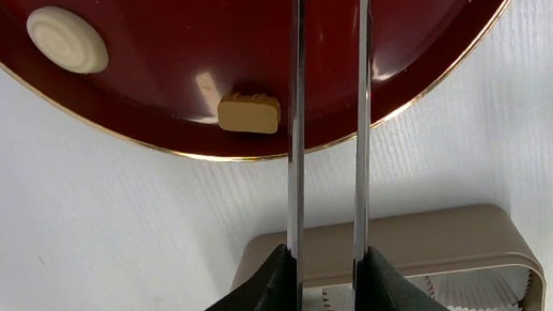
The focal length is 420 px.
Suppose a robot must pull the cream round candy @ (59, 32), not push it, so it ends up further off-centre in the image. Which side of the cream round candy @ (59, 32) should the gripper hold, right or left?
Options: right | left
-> left
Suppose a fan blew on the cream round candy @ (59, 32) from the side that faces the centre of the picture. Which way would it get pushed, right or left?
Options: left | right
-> left
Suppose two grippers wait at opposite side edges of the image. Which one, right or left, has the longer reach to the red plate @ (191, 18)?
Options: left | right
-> right
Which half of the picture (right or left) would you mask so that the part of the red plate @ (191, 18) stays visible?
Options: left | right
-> right
